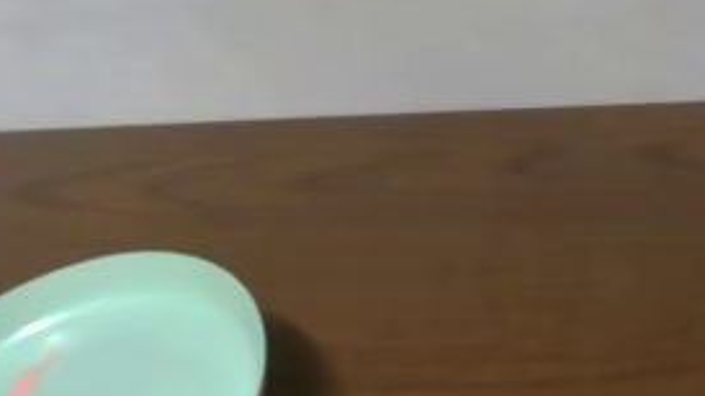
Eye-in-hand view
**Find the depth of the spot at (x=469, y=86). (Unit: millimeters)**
607 millimeters

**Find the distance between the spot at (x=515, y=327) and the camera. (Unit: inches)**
15.5 inches

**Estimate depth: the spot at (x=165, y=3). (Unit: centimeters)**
60.8 centimeters

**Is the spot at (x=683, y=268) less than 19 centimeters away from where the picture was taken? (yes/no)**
no

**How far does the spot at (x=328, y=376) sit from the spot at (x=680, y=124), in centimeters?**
32.8 centimeters

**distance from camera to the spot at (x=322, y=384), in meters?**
0.373 meters

